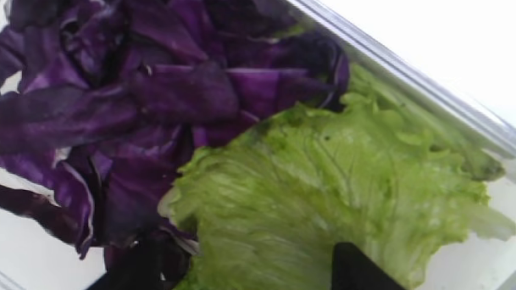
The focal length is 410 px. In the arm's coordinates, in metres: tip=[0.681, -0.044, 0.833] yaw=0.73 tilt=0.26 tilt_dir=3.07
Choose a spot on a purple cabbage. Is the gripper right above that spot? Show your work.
Purple cabbage: at (147, 66)
Going straight down, the gripper lands at: (253, 228)
Error right in the image ~ -0.038 m
Error up in the image ~ 0.051 m
Image right, in the arm's axes = (cos(yaw), sin(yaw)) = (cos(0.73), sin(0.73)) = (0.745, 0.667)
Image up, in the arm's axes = (-sin(yaw), cos(yaw)) = (-0.667, 0.745)
Move = error right * image right + error up * image up = -0.038 * (0.745, 0.667) + 0.051 * (-0.667, 0.745) = (-0.062, 0.013) m
Target = tip + move = (0.681, -0.044) + (-0.062, 0.013) = (0.619, -0.031) m
Distance to move = sqrt((-0.062)**2 + 0.013**2) = 0.063 m
Lined up (within 0.02 m)? 0.063 >= 0.02, so no
